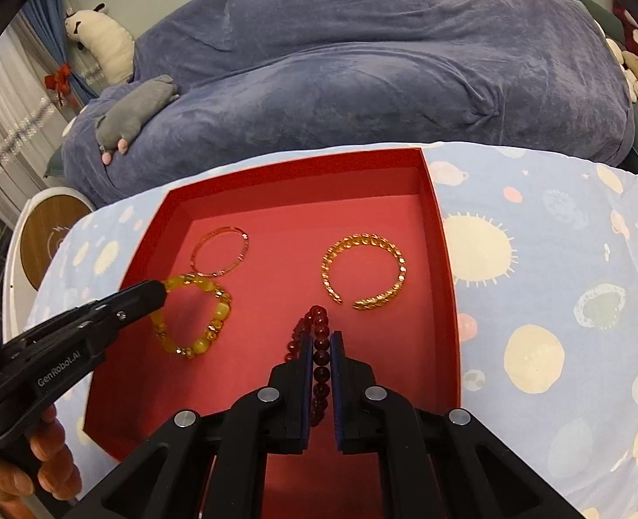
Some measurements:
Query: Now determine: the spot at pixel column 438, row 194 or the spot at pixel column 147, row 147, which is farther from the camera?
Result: The spot at pixel column 147, row 147.
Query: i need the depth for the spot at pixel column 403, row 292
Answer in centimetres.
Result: 17.1 centimeters.
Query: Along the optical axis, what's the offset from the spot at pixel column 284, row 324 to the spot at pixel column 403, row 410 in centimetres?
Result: -11.9 centimeters.
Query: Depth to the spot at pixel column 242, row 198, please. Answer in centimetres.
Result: 24.4 centimeters.
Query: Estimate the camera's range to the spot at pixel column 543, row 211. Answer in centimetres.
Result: 17.5 centimeters.
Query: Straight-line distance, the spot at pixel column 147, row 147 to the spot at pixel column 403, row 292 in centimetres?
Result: 97.2 centimeters.
